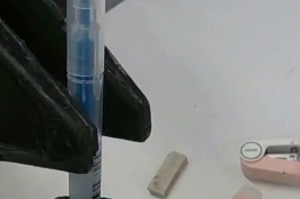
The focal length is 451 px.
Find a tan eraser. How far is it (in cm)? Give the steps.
Location: (167, 173)
Opposite edges: (154, 194), (181, 153)
Apparent size = √((181 − 154)² + (194 − 153)²) = 49 px
Real size ≈ 5.6 cm
Depth = focal length × real size / apparent size = 451 × 5.6 / 49 = 51.5 cm
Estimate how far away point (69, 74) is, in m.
0.123
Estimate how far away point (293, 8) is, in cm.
58.9
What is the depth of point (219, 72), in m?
0.564
